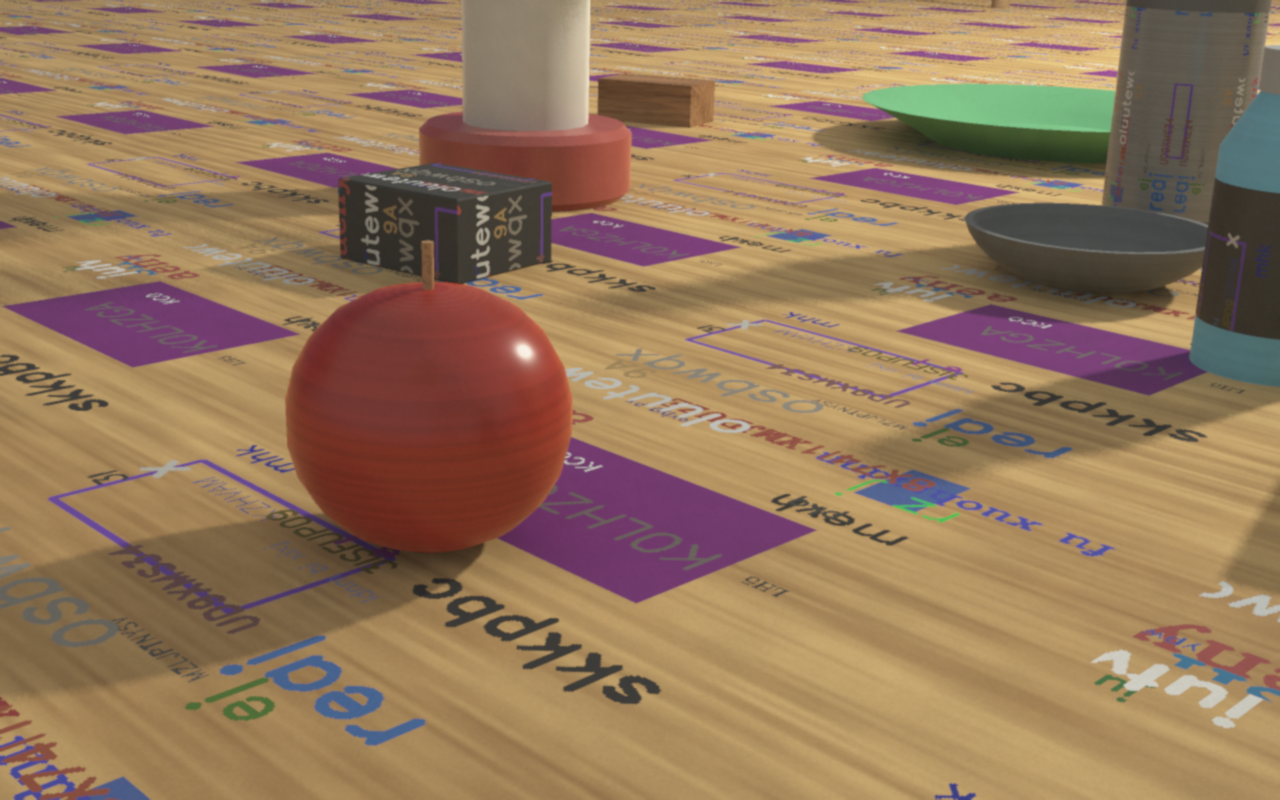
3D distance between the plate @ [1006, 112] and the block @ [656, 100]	9.5in
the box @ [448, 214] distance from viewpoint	22.2in
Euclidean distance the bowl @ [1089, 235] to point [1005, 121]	16.1in
